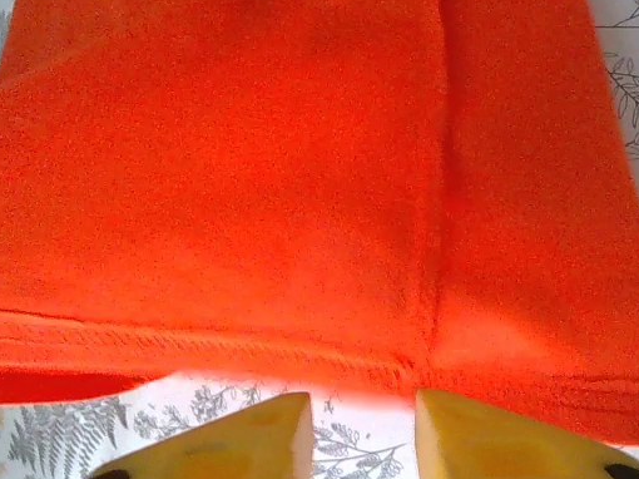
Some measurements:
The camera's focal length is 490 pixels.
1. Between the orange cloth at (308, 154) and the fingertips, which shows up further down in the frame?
The fingertips
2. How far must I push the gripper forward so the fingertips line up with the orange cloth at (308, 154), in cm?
12.0 cm
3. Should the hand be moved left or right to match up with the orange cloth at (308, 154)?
Left
